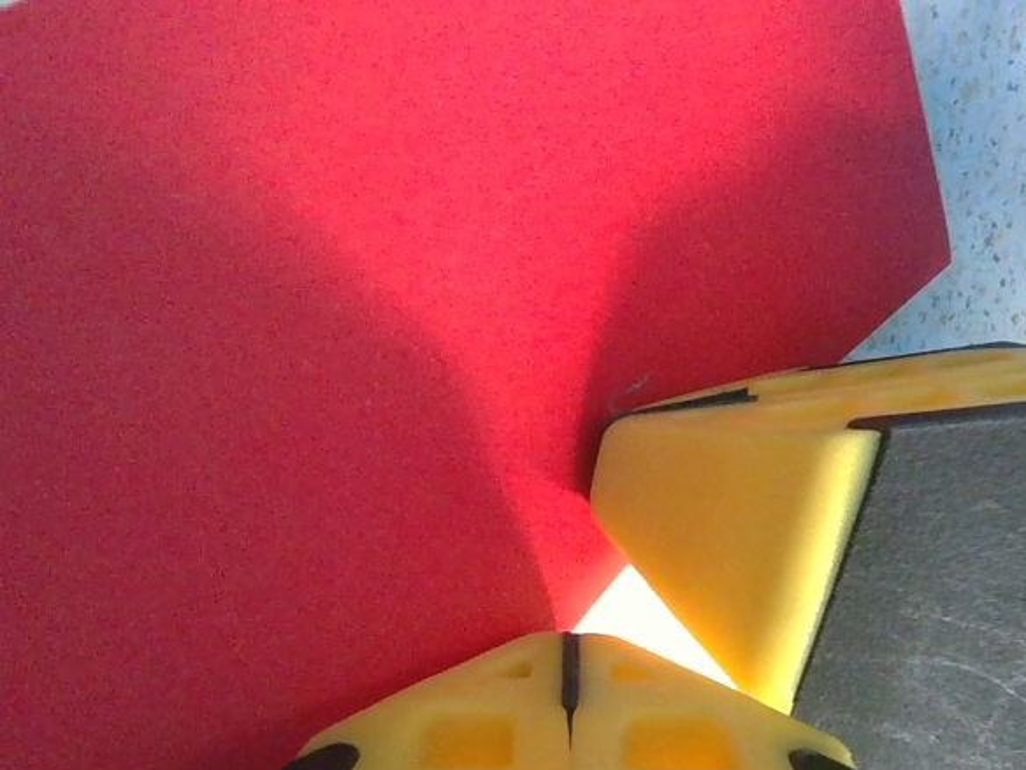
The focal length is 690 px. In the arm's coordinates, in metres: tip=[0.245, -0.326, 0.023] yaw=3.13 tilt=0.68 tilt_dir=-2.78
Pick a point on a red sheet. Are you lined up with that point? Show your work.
Red sheet: at (348, 259)
Going straight down, the gripper lands at: (532, 640)
Error right in the image ≈ -0.023 m
Error up in the image ≈ 0.056 m
Image right, in the arm's axes = (cos(yaw), sin(yaw)) = (cos(3.13), sin(3.13)) = (-1.000, 0.012)
Image up, in the arm's axes = (-sin(yaw), cos(yaw)) = (-0.012, -1.000)
Move = error right × image right + error up × image up = -0.023 × (-1.000, 0.012) + 0.056 × (-0.012, -1.000) = (0.022, -0.056) m
New position = tip + move = (0.245, -0.326) + (0.022, -0.056) = (0.267, -0.382) m
Distance to move = √(0.022² + (-0.056)²) = 0.060 m
Lined up (within 0.02 m)? 0.060 ≥ 0.02, so no
